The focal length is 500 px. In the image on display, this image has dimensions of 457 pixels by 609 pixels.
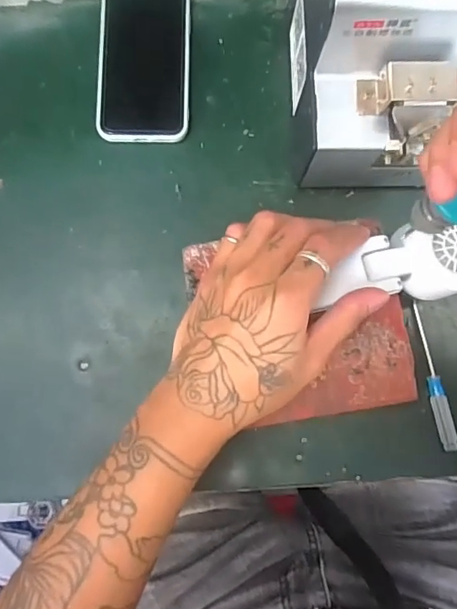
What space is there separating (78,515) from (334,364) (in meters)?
0.185

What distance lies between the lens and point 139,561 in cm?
29.7

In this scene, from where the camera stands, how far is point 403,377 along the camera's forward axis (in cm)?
34.4

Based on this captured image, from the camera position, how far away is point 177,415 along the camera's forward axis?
299 mm

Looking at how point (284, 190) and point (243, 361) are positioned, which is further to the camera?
point (284, 190)

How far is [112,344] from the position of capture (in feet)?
1.261

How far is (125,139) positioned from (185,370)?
0.204 m

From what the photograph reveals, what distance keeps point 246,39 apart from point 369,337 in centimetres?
27.2

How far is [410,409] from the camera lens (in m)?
0.381

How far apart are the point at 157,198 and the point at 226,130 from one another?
8.2cm

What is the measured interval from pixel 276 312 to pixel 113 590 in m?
0.180

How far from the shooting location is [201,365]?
0.295 meters

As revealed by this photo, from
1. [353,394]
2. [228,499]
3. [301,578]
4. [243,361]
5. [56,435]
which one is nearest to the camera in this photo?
[243,361]

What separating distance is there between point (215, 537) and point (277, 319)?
1.093 feet

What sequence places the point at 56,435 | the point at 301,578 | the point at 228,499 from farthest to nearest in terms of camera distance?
the point at 228,499 → the point at 301,578 → the point at 56,435

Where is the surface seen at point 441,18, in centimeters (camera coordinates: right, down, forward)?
(12.6, -17.0, 28.4)

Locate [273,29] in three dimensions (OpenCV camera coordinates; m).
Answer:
(0.039, -0.238, 0.413)

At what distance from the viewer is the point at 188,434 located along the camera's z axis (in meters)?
0.294

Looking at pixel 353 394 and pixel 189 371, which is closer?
pixel 189 371

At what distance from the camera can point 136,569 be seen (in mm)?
298

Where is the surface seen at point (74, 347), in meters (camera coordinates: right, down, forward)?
(-0.118, 0.032, 0.384)

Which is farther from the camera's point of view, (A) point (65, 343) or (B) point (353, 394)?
(A) point (65, 343)

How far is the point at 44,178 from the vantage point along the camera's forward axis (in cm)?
39.7
